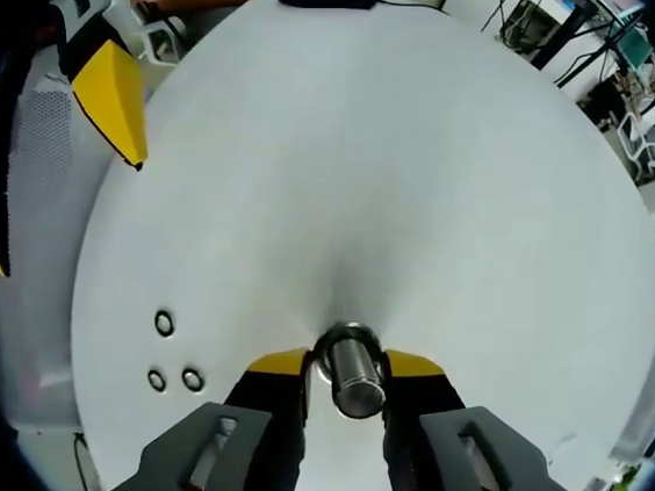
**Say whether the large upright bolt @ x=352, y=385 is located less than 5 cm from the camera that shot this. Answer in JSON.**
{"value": false}

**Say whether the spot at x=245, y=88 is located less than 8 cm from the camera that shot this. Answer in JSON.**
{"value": false}

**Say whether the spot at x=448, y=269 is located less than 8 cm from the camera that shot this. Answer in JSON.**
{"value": false}

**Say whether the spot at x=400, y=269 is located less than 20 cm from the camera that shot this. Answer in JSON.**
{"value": true}

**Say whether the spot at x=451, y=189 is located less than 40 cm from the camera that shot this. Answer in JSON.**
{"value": true}

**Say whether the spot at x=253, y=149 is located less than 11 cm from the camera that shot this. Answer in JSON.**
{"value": false}

